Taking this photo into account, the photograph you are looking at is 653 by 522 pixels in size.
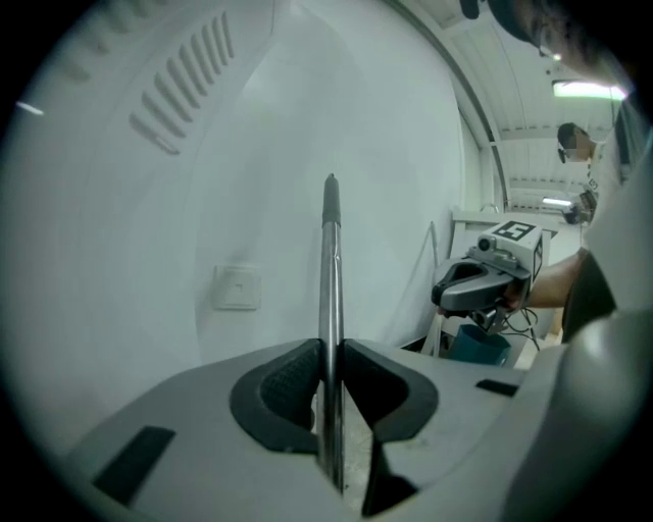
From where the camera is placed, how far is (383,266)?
45.2 cm

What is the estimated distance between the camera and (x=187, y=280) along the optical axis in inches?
8.97

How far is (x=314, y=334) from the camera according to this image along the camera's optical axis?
384 mm

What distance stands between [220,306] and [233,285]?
5.2 centimetres

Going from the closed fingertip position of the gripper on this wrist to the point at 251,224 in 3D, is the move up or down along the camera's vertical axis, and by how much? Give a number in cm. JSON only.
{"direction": "up", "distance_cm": 12.1}

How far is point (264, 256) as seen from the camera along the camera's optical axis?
29.4 centimetres

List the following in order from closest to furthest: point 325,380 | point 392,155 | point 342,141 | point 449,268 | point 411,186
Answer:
point 325,380 → point 449,268 → point 342,141 → point 392,155 → point 411,186

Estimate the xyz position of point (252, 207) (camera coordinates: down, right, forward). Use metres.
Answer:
(-0.101, -0.146, 0.267)

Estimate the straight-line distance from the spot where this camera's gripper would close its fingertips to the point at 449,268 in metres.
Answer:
0.165

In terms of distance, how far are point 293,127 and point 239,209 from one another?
8.40 inches

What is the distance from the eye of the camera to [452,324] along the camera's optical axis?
63.0 cm

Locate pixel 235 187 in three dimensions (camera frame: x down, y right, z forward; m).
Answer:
(-0.136, -0.175, 0.244)

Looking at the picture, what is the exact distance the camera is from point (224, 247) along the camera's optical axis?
255 mm

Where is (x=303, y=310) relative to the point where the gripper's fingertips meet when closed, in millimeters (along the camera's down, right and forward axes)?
(67, -69, 245)

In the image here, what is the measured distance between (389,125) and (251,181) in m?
0.463

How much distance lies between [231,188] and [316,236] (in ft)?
0.651

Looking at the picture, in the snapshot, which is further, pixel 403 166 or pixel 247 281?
pixel 403 166

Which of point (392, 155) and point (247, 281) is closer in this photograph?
point (247, 281)

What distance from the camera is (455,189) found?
658 millimetres

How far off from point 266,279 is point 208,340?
0.630 ft

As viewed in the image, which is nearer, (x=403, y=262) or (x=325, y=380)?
(x=325, y=380)

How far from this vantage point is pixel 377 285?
454 millimetres

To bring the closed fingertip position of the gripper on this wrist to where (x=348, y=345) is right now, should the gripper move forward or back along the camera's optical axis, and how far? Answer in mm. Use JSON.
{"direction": "back", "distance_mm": 18}

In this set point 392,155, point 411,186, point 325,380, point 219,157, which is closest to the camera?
point 325,380

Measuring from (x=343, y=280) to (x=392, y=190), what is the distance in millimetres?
309

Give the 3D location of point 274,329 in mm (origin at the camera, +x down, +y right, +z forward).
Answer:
(163, -126, 330)

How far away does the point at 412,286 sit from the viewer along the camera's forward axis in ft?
1.813
